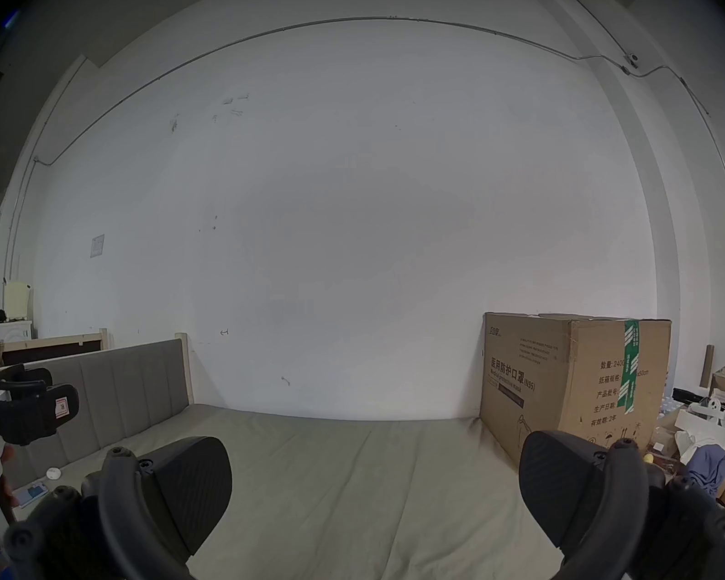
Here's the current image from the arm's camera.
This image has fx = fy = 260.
### How far is the spot at pixel 541,311 from where the picture was taken in millimetres? Roughly is fine.
It's roughly 1077 mm from the lens.

### The spot at pixel 177,390 is how far from the spot at pixel 514,266 in millimetres? Roughly is fine.
roughly 1789 mm

### Camera distance of the spot at pixel 434,166 in millimetres? Roughly is fine.
Depth: 1162 mm.

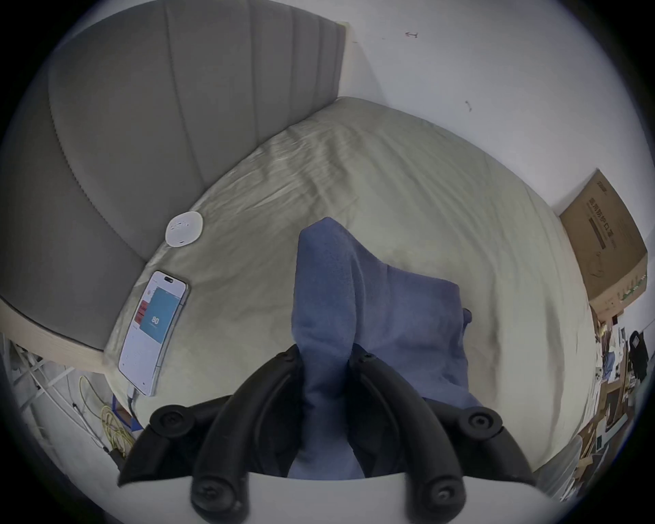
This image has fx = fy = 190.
### How far is the spot at pixel 304,119 from where the picture was taken in millimetres? Roughly is fine.
It's roughly 479 mm from the lens.

### The spot at pixel 384,114 is how far from the spot at pixel 226,303 in millimetres? Roughly is fine.
roughly 801 mm

### Camera distance of the spot at pixel 226,303 in millimetres? Roughly is fine.
Depth: 200 mm.

